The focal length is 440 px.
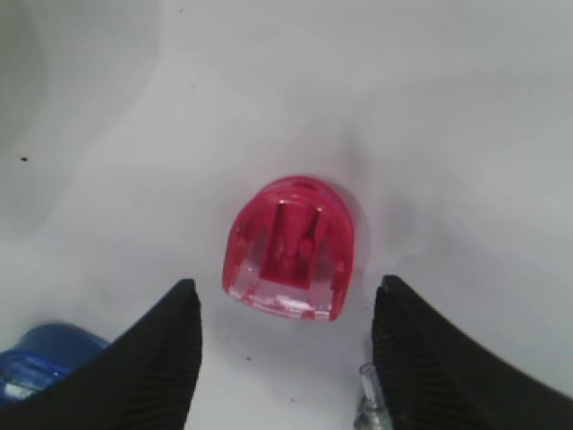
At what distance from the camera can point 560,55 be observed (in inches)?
4.60

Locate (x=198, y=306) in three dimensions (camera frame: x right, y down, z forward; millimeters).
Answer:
(-23, 28, 114)

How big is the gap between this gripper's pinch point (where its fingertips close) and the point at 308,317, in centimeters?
1.4

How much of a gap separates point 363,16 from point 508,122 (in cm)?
4.9

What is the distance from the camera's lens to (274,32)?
12.7 centimetres

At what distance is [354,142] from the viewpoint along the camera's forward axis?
5.14 inches

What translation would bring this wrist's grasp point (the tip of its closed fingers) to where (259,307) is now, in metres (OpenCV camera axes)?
(-0.007, 0.007, 0.009)

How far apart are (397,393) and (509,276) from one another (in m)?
0.057

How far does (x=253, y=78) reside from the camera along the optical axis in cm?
13.1

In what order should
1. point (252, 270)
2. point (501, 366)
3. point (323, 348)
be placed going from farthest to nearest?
point (323, 348)
point (252, 270)
point (501, 366)

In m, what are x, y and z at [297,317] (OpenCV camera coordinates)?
(0.003, 0.035, 0.129)

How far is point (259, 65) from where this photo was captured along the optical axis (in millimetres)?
130

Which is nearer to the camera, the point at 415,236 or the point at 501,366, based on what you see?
the point at 501,366

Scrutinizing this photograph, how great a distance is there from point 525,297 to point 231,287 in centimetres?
8.8

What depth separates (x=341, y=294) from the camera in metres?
0.126

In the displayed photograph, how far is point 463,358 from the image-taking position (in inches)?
3.08

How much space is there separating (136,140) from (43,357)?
7.9 cm

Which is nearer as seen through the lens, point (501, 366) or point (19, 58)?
point (501, 366)

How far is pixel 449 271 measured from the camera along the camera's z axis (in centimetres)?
13.5

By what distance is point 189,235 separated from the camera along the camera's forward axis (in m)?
0.146

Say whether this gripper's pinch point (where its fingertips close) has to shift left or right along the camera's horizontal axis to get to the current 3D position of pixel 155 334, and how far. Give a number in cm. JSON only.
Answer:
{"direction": "left", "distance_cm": 2.5}

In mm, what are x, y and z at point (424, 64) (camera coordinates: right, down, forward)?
(38, -37, 123)

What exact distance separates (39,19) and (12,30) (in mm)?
11

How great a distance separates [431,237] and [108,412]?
0.329 ft

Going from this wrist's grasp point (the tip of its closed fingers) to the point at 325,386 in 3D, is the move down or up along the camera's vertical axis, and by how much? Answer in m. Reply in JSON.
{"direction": "down", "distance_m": 0.039}

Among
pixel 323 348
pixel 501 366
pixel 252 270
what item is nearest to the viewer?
pixel 501 366
